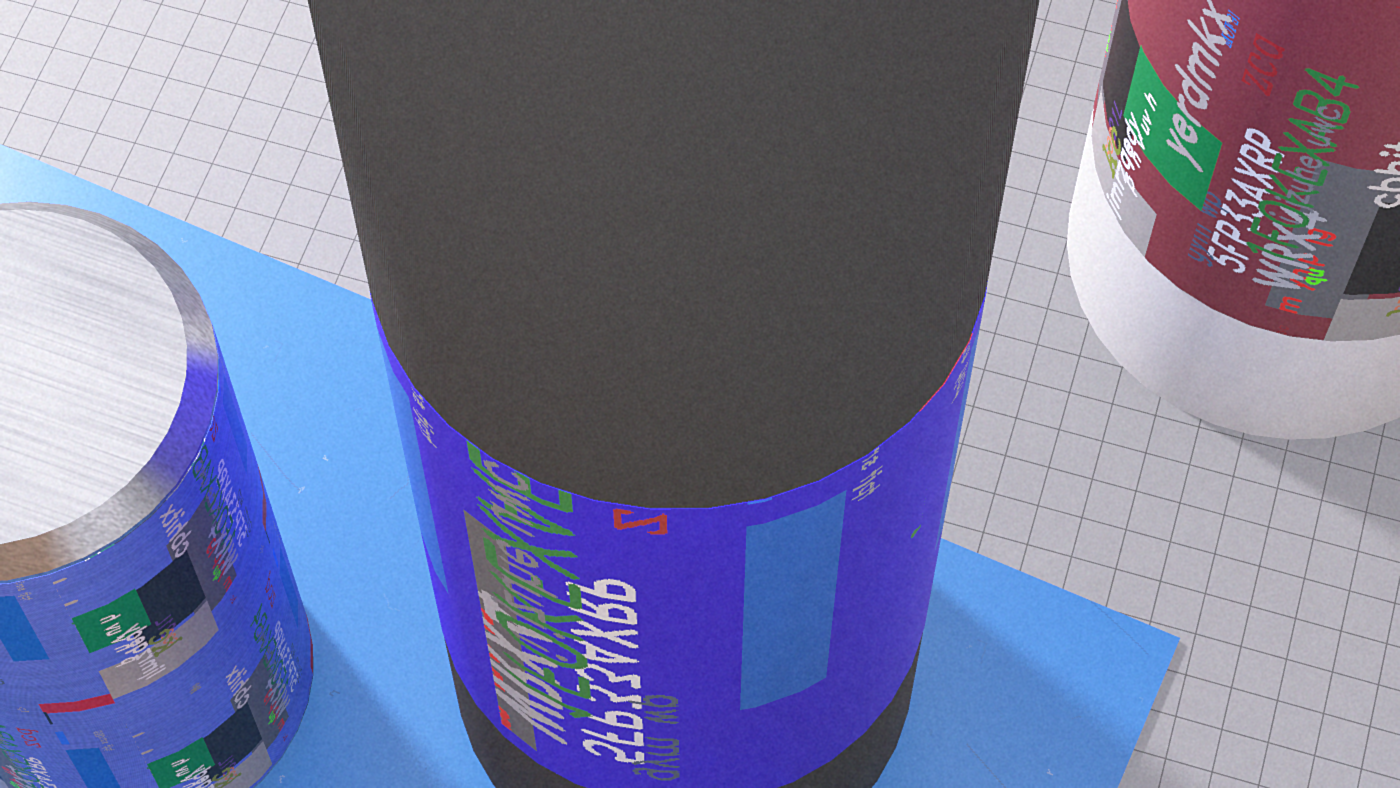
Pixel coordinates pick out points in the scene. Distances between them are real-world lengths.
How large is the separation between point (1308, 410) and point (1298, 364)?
18 millimetres

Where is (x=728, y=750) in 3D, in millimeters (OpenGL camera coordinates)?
(5, -58, -433)

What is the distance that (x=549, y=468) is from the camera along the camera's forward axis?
1.146 feet

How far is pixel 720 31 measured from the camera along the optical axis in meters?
0.274

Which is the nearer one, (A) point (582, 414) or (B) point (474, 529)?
(A) point (582, 414)

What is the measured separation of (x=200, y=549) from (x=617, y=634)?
7.1 cm

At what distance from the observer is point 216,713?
0.458 meters

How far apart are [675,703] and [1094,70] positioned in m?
0.221

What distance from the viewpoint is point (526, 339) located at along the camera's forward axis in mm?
320

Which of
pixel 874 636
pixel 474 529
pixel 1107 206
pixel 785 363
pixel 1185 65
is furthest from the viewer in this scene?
pixel 1107 206

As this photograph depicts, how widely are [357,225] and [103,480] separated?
71mm

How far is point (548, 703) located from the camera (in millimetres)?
428

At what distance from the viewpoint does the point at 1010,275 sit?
0.552m

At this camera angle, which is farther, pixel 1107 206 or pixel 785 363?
pixel 1107 206

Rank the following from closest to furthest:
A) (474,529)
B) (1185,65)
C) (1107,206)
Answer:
1. (474,529)
2. (1185,65)
3. (1107,206)

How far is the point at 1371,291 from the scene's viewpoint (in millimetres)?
482

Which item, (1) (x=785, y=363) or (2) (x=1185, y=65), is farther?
(2) (x=1185, y=65)

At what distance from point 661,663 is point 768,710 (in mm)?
30

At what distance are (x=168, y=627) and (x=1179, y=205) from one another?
197mm

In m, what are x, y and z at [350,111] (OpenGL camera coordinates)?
(-0.041, 0.033, -0.308)

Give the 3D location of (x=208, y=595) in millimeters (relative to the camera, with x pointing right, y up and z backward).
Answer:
(-79, -32, -427)

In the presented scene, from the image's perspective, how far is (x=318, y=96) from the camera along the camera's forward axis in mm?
573

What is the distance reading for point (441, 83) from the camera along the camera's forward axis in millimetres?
285
